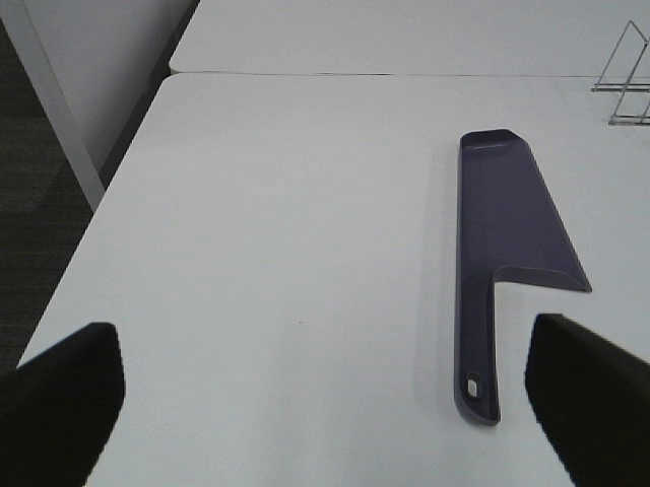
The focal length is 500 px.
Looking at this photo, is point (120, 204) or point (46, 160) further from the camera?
point (46, 160)

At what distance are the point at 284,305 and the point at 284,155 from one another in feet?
0.656

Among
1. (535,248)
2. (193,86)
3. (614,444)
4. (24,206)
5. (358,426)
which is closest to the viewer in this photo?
(614,444)

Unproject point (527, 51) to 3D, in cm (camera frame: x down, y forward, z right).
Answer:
(-23.9, 71.1, 28.7)

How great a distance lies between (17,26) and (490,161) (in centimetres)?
49.3

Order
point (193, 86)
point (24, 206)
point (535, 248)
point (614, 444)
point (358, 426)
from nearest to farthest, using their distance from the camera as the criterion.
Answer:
point (614, 444)
point (358, 426)
point (535, 248)
point (193, 86)
point (24, 206)

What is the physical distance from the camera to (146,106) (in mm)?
749

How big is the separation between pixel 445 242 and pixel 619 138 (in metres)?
0.273

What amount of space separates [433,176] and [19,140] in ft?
5.749

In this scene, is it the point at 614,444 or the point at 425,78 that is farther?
the point at 425,78

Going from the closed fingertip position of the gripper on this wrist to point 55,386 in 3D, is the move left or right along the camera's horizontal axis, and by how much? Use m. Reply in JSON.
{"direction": "left", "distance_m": 0.049}

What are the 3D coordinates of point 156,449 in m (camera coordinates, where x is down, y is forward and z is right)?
(0.165, 0.365, -0.120)

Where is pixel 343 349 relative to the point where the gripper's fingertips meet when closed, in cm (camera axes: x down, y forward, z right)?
(7.5, 29.5, 1.7)

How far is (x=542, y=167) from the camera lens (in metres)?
0.558

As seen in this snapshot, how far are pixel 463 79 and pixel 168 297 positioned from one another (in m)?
0.468

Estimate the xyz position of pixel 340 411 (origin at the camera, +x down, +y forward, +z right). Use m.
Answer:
(0.144, 0.382, 0.013)

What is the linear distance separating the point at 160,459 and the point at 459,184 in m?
0.382

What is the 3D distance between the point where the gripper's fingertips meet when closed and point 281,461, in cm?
27.7

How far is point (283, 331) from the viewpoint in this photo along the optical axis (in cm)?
42.7

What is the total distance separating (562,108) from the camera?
627 millimetres

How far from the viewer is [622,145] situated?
58.1 centimetres

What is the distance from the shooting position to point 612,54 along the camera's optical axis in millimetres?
668

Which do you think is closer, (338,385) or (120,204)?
(338,385)

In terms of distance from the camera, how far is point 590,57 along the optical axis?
69.9 centimetres

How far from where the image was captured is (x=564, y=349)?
0.106m

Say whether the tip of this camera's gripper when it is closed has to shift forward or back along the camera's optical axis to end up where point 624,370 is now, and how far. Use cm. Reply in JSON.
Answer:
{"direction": "back", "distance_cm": 3.0}

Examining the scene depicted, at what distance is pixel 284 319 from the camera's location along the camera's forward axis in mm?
435
